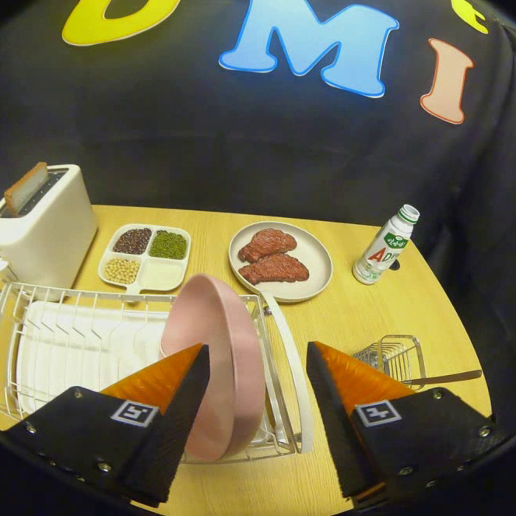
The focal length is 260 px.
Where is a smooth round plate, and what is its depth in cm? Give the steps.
Pixel: (310, 252)
Edge pixels: (231, 243), (330, 279)
Size in the image = sqrt((330 - 231)^2 + (279 - 243)^2) = 105 px
Actual size ≈ 20.6 cm
Distance = focal length * actual size / size in the image = 260 * 20.6 / 105 = 51.0 cm
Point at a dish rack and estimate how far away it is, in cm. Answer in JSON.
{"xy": [75, 338], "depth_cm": 27.2}
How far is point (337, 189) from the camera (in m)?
0.610
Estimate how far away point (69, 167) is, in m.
0.339
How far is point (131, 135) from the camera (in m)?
0.429
